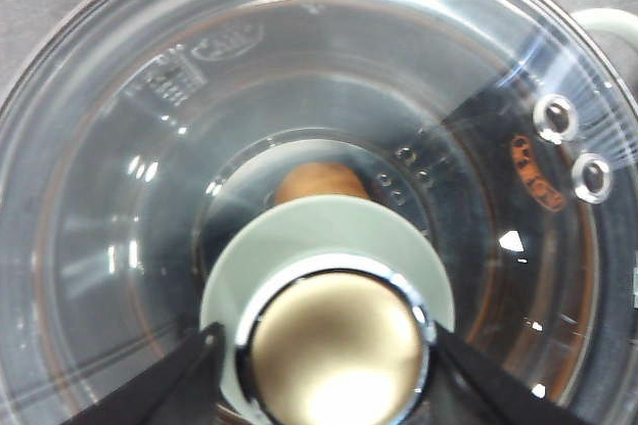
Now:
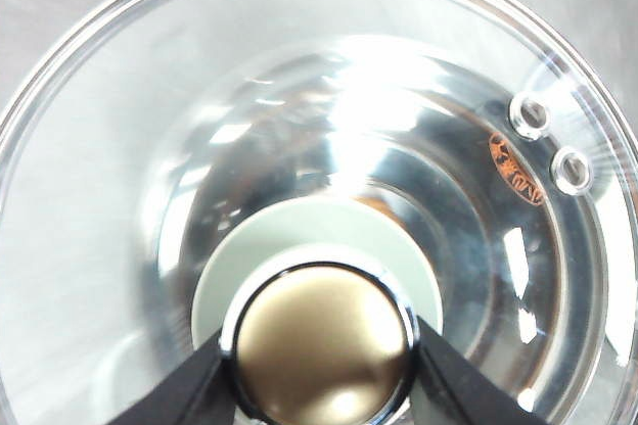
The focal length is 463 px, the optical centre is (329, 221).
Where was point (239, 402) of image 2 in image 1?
on the gripper
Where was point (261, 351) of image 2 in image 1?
moved
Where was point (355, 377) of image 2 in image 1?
moved
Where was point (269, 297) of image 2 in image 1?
moved
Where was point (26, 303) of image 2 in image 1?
out of view
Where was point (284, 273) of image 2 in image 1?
moved
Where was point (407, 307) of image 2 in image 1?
moved
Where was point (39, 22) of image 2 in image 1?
out of view
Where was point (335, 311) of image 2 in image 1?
moved
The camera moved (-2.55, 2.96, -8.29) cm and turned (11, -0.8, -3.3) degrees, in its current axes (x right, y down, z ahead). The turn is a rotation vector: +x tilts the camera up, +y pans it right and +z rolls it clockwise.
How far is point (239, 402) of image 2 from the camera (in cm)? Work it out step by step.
In image 1: it moves with the camera, so can't triangulate
Estimated depth: about 10.3 cm
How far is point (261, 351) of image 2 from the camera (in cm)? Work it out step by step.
In image 1: it moved, so can't triangulate
Estimated depth: about 10.1 cm
